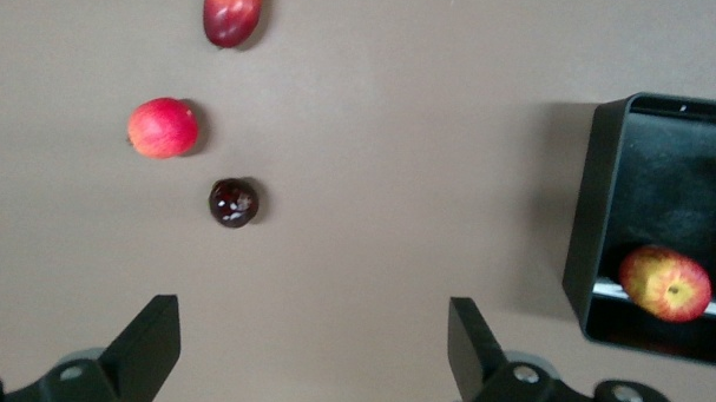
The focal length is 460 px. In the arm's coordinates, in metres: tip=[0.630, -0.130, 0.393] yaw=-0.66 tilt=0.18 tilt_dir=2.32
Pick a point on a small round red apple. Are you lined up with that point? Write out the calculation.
Small round red apple: at (164, 130)
Spot straight below the gripper: (392, 178)
Error right in the image ≈ -0.261 m
Error up in the image ≈ 0.065 m
Image right, in the arm's axes = (cos(yaw), sin(yaw)) = (cos(-0.66), sin(-0.66)) = (0.790, -0.613)
Image up, in the arm's axes = (-sin(yaw), cos(yaw)) = (0.613, 0.790)
Move = error right * image right + error up * image up = -0.261 * (0.790, -0.613) + 0.065 * (0.613, 0.790) = (-0.166, 0.211) m
Target = tip + move = (0.630, -0.130) + (-0.166, 0.211) = (0.464, 0.081) m
Distance to move = sqrt((-0.166)^2 + 0.211^2) = 0.268 m
Lined up (within 0.02 m)? 0.268 >= 0.02, so no
